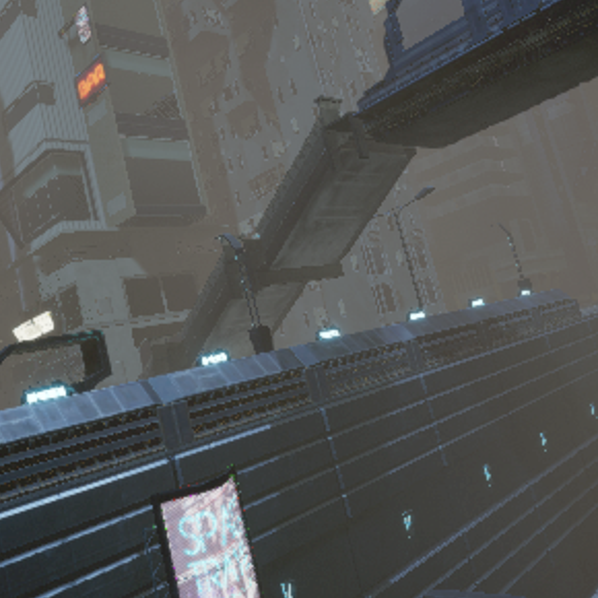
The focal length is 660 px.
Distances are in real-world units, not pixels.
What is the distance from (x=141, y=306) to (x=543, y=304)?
933 inches

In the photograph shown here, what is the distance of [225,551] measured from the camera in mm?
17943

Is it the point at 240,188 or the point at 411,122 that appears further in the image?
the point at 240,188

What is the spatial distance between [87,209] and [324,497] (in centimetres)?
2684

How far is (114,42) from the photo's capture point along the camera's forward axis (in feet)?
133

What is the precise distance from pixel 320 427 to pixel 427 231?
189 ft

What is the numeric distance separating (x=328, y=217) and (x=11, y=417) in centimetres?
1486

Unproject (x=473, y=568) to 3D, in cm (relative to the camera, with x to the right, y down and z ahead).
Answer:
(648, 1005, 2566)

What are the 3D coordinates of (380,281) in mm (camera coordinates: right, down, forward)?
(6016, -1442, 50117)

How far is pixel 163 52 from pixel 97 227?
13193mm

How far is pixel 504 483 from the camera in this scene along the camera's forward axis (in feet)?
95.1

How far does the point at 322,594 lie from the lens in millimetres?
20191

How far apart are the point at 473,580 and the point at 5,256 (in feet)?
115

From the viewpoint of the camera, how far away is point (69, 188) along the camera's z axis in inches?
1569

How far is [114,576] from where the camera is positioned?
608 inches

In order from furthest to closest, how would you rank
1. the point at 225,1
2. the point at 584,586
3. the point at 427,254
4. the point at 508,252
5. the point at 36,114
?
the point at 508,252 → the point at 427,254 → the point at 225,1 → the point at 36,114 → the point at 584,586

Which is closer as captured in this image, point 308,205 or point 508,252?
point 308,205

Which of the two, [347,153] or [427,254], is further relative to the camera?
[427,254]

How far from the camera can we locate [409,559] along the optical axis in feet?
76.8

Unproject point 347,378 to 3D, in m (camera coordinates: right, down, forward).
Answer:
(1.66, 2.76, 23.71)

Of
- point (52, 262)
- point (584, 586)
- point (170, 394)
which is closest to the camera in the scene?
point (170, 394)

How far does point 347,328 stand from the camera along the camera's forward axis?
50896mm

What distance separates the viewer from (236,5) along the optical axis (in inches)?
2031
